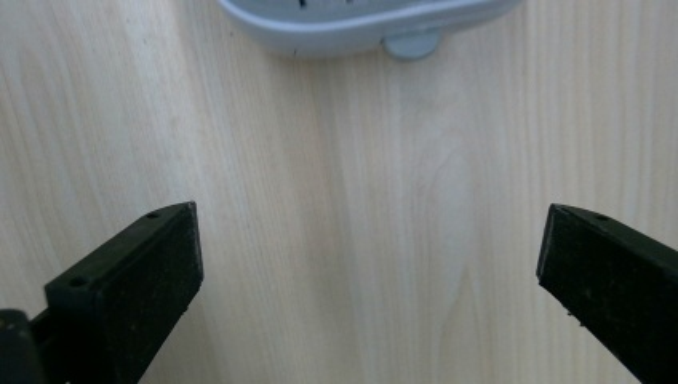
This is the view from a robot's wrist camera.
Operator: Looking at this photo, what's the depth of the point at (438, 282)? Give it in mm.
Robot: approx. 202 mm
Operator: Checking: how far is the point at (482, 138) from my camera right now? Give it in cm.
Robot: approx. 18.8 cm
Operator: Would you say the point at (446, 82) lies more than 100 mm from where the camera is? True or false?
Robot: true
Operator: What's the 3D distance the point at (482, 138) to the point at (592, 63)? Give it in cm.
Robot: approx. 7.2 cm
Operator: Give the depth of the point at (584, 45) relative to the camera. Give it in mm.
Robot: approx. 184 mm
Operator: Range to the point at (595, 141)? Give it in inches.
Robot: approx. 7.7 in
